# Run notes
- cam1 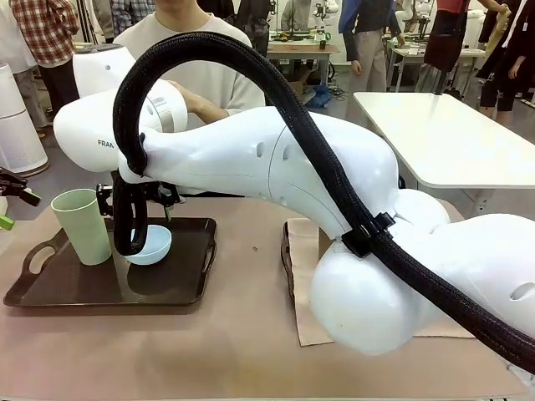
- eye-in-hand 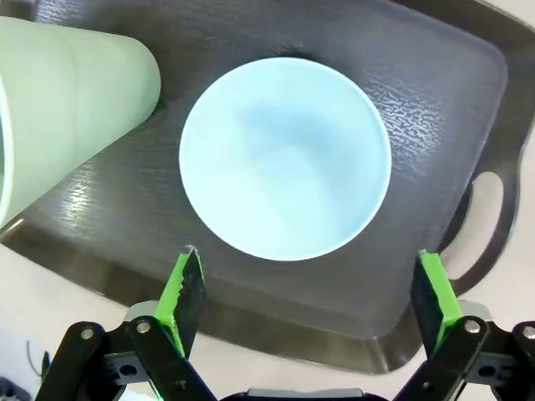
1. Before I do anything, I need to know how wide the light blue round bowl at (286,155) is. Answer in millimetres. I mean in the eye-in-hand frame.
113
